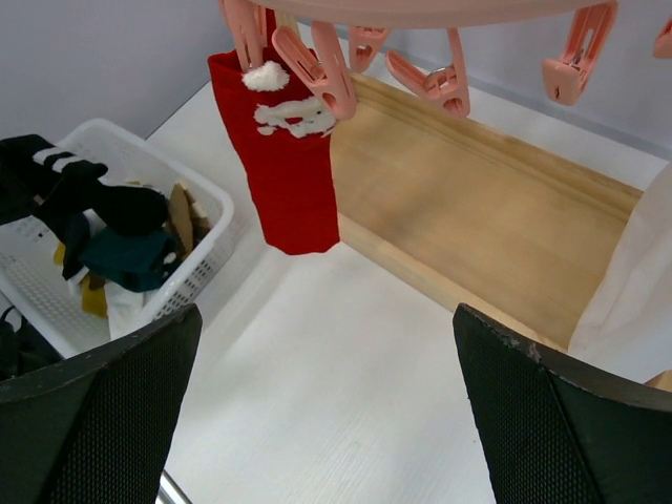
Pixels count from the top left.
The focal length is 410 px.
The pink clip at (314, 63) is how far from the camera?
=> 22.2 centimetres
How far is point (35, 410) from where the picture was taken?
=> 6.6 centimetres
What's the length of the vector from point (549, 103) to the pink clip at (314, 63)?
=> 55.0 centimetres
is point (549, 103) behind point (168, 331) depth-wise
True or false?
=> True
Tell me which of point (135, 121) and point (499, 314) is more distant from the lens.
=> Point (135, 121)
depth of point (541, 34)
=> 55.9 centimetres
